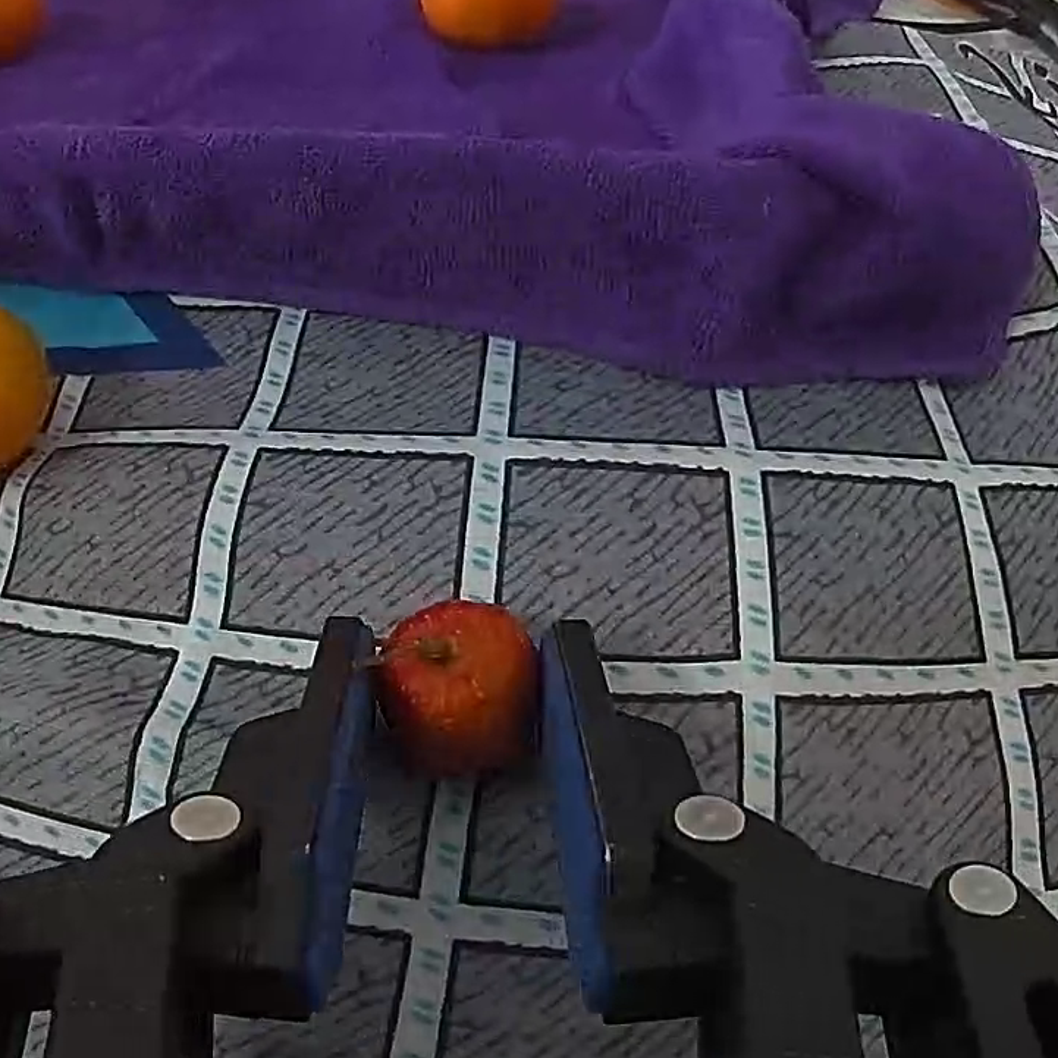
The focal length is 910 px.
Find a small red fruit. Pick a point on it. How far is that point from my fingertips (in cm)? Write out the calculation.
Where the fingertips would meet: at (464, 667), depth ≈ 12.9 cm
Small red fruit: at (458, 688), depth ≈ 10.9 cm
Ahead = object depth - fingertip depth = 10.9 - 12.9 = -2.0 cm
Right of the fingertips ≈ -0.1 cm
Down from the fingertips ≈ -0.3 cm
Total distance = sqrt(ahead^2 + right^2 + down^2) = sqrt((-2.0)^2 + (-0.1)^2 + (-0.3)^2) = 2.0 cm
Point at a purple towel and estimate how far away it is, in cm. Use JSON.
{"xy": [382, 182], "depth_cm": 15.9}
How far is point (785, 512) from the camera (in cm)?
14.2
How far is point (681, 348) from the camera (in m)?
0.16
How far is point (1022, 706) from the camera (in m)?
0.12
